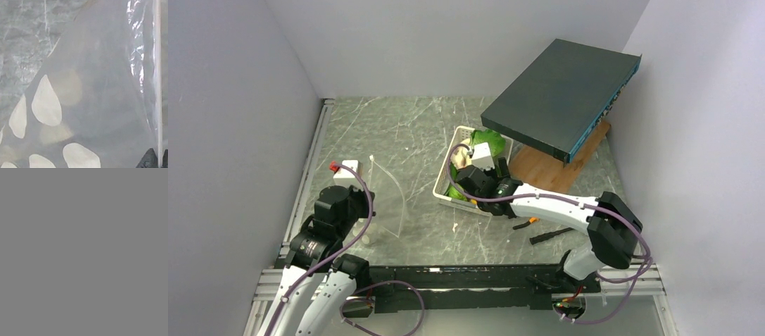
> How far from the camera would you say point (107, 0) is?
approximately 37.7cm
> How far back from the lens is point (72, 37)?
approximately 36.7cm
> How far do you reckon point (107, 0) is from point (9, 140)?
approximately 17.1cm
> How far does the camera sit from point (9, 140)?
approximately 34.2cm
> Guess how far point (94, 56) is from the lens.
approximately 35.8cm
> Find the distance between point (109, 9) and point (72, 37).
approximately 5.0cm
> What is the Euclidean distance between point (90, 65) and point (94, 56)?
approximately 1.0cm
